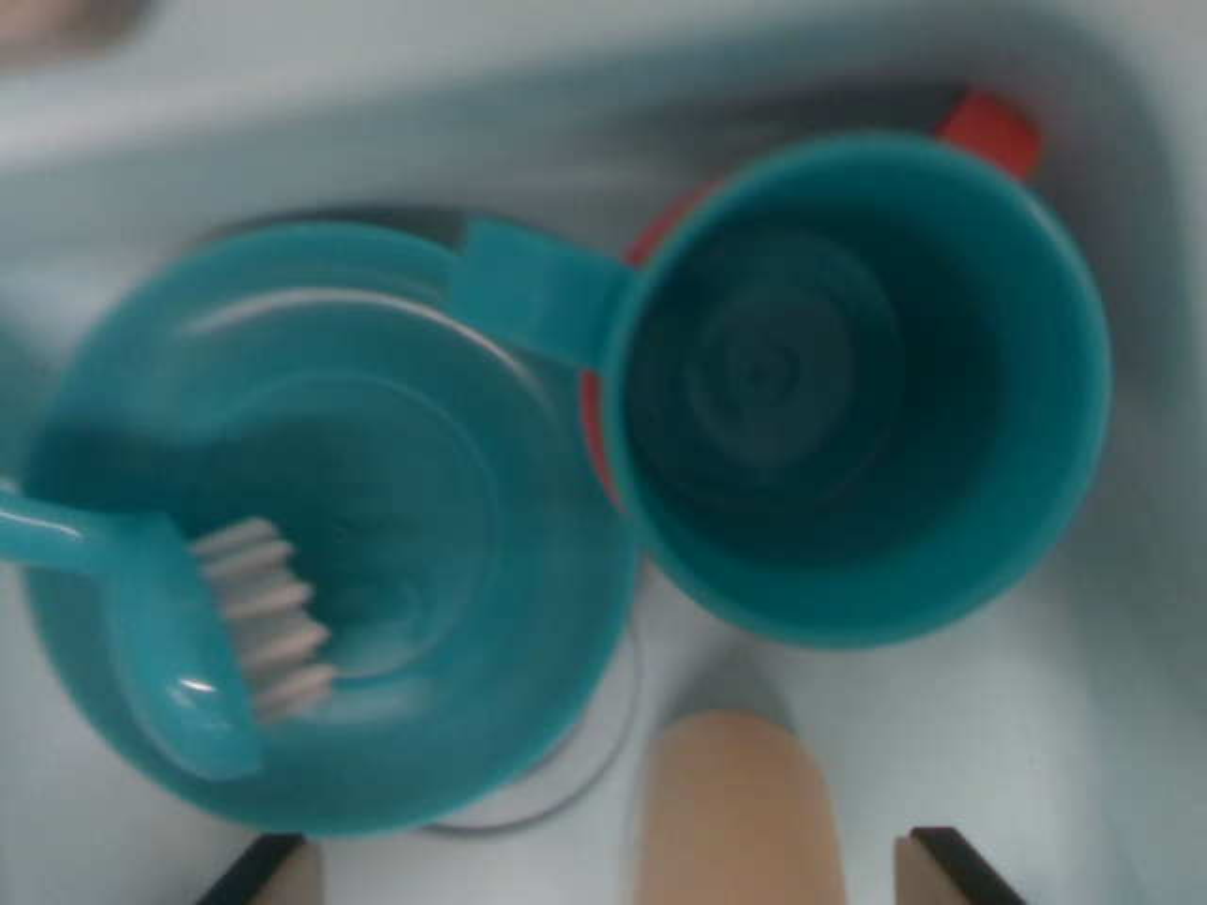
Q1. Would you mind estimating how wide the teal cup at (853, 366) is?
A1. 5.7 centimeters

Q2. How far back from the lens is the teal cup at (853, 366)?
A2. 16.9 centimeters

